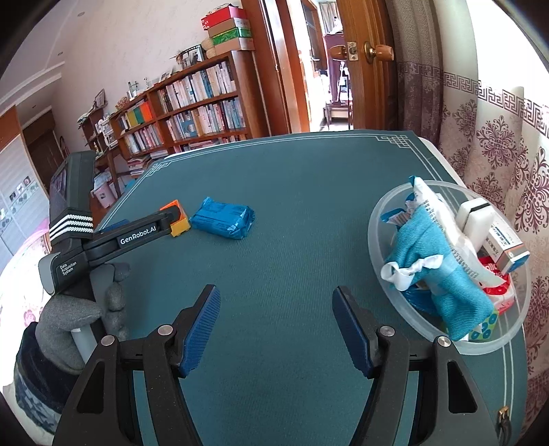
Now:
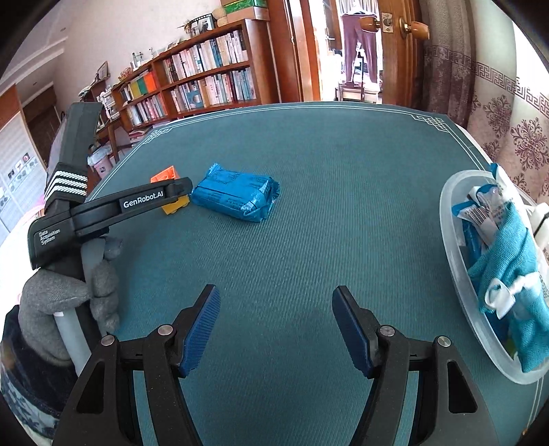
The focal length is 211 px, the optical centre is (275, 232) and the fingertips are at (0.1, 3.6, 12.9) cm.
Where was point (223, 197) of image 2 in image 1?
[214, 222]
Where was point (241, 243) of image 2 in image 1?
[228, 256]
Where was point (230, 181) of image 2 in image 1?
[219, 210]
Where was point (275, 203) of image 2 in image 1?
[252, 224]
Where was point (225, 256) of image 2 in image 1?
[217, 268]
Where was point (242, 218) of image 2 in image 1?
[228, 236]
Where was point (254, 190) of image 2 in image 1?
[236, 216]
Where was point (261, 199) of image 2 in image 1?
[241, 222]
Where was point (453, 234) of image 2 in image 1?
[375, 237]
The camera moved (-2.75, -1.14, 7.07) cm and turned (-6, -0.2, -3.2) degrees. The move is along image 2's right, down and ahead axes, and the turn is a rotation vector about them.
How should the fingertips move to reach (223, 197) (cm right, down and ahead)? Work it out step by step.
Same point in image 1: (214, 222)
Lens distortion: small
Without the rotation = (214, 222) rotated by (6, 0.2, 3.2) degrees = (215, 196)
Shift in x = 215 − 223 = -8 px, too small to triangulate
Estimated depth ≈ 19.3 cm
Right of the camera ≈ -4.9 cm
Down from the camera ≈ -3.3 cm
Offset = (right, down, depth) − fingertips = (-4.9, -3.3, 19.3) − (0.1, 3.6, 12.9) = (-5.0, -6.9, 6.4) cm
Between the fingers? no
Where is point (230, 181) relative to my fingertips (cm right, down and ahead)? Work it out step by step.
Same point in image 1: (219, 210)
Lens distortion: small
Without the rotation = (219, 210) rotated by (6, 0.2, 3.2) degrees = (221, 184)
Shift in x = 221 − 230 = -9 px, too small to triangulate
Estimated depth ≈ 20.5 cm
Right of the camera ≈ -4.5 cm
Down from the camera ≈ -5.1 cm
Offset = (right, down, depth) − fingertips = (-4.5, -5.1, 20.5) − (0.1, 3.6, 12.9) = (-4.6, -8.7, 7.6) cm
Between the fingers? no
